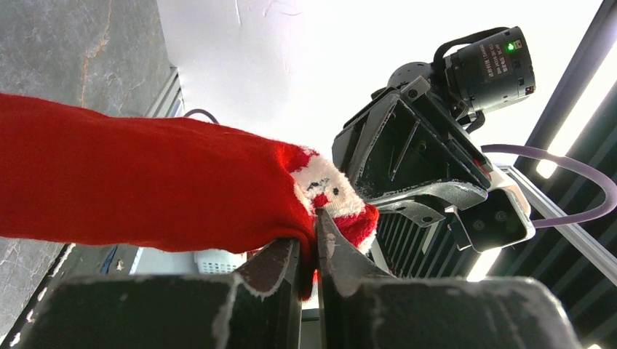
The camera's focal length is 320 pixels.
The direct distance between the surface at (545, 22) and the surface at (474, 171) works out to 29 in.
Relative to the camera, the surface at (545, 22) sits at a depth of 28 in.
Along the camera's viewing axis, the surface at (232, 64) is 26 in out.
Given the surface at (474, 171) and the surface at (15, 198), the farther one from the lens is the surface at (474, 171).
